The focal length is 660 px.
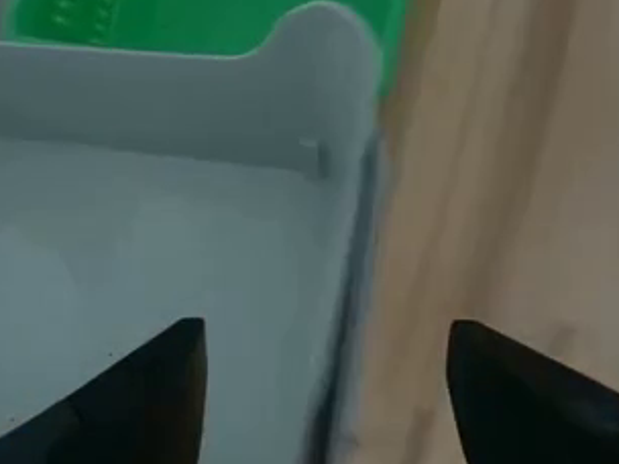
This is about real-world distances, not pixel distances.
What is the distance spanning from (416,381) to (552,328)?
9.0 centimetres

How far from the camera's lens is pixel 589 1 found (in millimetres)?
428

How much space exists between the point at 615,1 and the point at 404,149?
161 mm

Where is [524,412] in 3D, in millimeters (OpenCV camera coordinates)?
(27, 22, 83)

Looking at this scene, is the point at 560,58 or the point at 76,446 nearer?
the point at 76,446

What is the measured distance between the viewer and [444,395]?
42.1 cm

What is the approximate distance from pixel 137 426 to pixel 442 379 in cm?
37.6

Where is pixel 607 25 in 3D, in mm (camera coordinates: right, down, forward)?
(188, -131, 425)

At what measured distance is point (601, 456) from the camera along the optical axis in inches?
2.67

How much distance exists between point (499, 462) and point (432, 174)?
0.356 meters

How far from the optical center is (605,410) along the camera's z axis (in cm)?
7.5

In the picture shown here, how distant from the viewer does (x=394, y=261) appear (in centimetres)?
43.3

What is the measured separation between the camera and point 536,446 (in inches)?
3.15

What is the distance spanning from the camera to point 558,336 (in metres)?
0.413

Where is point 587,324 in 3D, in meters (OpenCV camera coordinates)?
(0.170, 0.057, 0.411)

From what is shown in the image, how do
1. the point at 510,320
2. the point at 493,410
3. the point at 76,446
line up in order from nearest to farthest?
the point at 76,446, the point at 493,410, the point at 510,320

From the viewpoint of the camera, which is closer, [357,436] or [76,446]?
[76,446]

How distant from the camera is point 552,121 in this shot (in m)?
0.425

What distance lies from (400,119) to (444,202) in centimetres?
6.3

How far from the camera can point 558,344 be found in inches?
16.25

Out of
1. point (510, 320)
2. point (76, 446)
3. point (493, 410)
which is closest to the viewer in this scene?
point (76, 446)

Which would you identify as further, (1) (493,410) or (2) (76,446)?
(1) (493,410)

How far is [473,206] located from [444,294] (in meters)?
0.059
